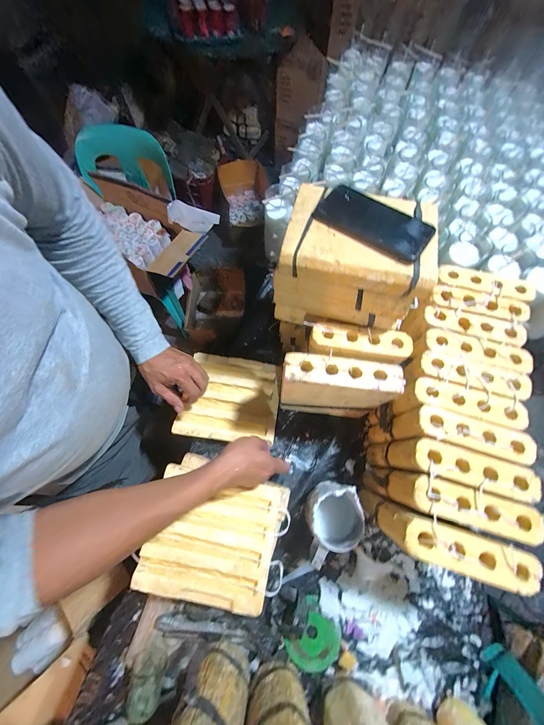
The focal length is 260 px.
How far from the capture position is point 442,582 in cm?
47.4

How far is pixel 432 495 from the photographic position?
34.4 centimetres

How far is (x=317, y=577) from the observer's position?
47.7 cm

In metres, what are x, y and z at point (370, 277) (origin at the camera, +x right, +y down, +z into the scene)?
(0.132, -0.114, 0.352)

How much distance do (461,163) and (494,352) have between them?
0.58 metres

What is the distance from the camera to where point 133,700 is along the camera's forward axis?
15.71 inches

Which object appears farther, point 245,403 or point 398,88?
point 398,88

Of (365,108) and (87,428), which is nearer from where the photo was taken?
(87,428)

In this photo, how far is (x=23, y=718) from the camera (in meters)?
0.50

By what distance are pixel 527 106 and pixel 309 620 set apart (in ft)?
4.87

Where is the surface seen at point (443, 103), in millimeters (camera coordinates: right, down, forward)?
(557, -839, 853)

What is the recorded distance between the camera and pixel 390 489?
41.2 cm

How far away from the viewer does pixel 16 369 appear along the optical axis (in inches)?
8.19

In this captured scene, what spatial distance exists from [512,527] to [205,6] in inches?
78.06

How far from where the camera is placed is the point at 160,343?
1.498ft

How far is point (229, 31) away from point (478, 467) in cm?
178.6

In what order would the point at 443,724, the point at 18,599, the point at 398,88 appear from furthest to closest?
the point at 398,88 > the point at 443,724 > the point at 18,599

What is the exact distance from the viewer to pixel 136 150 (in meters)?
0.95

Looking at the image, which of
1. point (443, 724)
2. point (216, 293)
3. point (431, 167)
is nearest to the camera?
point (443, 724)

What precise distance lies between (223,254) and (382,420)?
141.3 cm

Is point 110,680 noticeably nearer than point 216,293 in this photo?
Yes

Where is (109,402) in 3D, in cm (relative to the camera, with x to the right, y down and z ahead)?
(-21.1, 5.2, 34.2)

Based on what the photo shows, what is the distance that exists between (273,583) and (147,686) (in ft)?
0.77
